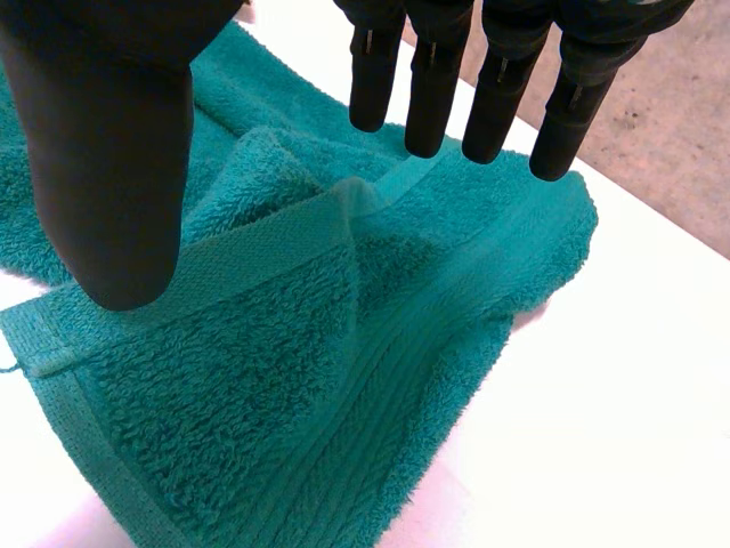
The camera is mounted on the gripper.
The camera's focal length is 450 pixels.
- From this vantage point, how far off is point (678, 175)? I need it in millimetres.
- about 546mm
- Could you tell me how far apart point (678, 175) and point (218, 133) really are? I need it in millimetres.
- about 538mm
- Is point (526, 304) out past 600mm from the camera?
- no
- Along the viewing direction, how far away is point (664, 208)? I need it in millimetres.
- about 568mm
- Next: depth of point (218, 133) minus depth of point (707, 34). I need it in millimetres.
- about -136mm
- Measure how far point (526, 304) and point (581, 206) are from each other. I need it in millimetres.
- about 107mm
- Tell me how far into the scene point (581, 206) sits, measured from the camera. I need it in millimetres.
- about 355mm
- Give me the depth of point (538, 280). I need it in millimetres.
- about 319mm
